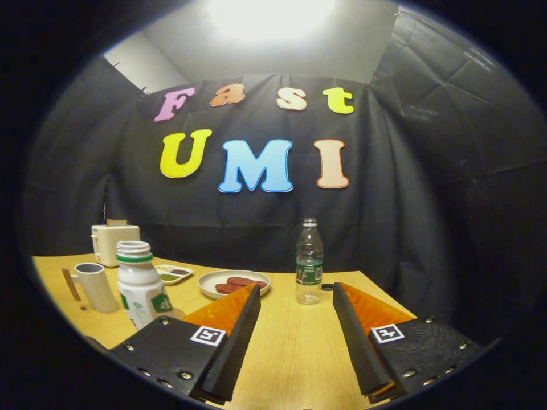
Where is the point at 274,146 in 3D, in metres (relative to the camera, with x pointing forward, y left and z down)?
(0.895, 0.002, -0.338)

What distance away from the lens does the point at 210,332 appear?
0.07 meters

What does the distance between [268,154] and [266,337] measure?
0.85 m

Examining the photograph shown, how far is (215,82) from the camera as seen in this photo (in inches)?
39.37

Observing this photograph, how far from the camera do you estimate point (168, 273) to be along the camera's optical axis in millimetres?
519

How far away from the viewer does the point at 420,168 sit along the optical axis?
1.926 feet

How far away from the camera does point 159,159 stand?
3.180 feet

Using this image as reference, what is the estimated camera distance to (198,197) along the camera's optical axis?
35.85 inches

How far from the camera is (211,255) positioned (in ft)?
2.88

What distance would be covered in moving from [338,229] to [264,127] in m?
0.70

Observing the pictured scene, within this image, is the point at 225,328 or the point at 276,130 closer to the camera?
the point at 225,328

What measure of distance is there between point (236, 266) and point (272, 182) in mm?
499

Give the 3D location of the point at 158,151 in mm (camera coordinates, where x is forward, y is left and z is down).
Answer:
(978, 739, -391)

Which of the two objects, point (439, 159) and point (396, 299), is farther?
point (396, 299)

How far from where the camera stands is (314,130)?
2.908 feet

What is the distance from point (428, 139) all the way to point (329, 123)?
0.53m

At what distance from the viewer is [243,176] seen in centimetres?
89.4

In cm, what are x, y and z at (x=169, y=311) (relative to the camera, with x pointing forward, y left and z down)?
(13.8, 11.2, 12.1)

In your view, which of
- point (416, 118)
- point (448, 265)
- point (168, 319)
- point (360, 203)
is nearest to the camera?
point (168, 319)

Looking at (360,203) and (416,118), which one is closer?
(416,118)

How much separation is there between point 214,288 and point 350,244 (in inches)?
25.95

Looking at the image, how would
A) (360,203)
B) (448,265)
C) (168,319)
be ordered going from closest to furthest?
(168,319), (448,265), (360,203)

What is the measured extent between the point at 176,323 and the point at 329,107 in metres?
1.14
